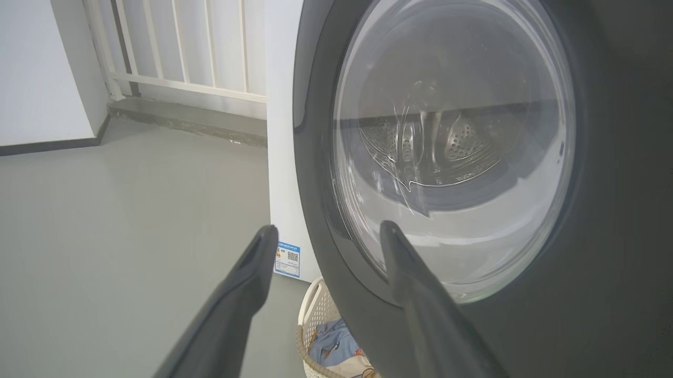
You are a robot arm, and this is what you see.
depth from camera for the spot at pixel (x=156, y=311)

21.4 inches

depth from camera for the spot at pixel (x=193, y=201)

34.9 inches

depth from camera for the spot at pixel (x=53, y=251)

25.1 inches

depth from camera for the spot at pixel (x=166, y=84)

49.4 inches

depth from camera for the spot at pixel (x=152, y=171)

39.7 inches

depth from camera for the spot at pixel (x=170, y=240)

28.6 inches

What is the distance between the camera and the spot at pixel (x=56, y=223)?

28.4 inches

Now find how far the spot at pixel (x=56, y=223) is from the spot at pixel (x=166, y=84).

31.8 inches

